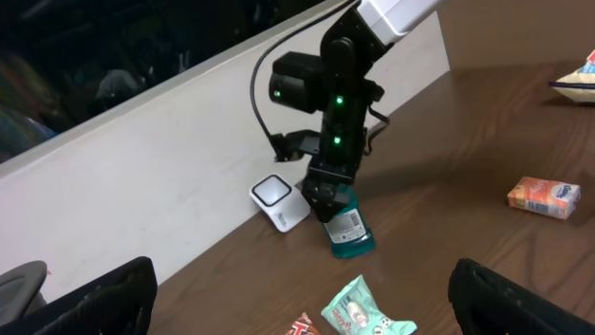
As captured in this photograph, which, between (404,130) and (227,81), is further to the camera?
(404,130)

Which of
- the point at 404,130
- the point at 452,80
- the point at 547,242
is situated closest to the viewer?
the point at 547,242

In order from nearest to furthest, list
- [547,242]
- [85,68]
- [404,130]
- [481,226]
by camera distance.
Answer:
[547,242], [481,226], [85,68], [404,130]

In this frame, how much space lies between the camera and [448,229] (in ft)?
1.630

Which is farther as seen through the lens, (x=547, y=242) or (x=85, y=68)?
(x=85, y=68)

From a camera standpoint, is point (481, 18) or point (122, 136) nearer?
point (122, 136)

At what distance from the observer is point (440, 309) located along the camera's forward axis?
1.291 ft

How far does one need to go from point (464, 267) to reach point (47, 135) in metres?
0.785

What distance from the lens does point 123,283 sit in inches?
3.25

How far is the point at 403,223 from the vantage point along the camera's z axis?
549 millimetres

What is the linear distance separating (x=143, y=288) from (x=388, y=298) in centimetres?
41.5

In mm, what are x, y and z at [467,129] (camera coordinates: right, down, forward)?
(397, -89, 713)

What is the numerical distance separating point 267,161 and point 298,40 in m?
0.308

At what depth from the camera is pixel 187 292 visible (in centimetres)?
63.2

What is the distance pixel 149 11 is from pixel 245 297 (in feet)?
2.158

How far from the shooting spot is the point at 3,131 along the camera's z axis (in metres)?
0.587

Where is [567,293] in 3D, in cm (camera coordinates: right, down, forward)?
(31.2, 14.6, 35.0)

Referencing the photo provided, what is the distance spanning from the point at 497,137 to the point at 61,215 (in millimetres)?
890

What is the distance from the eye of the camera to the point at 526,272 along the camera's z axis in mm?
389

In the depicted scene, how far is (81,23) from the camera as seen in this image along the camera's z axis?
64.3 centimetres

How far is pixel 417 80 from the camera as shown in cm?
97.6

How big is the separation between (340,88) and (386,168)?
1.316 ft

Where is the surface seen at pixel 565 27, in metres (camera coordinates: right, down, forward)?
(0.657, -0.343, 0.744)
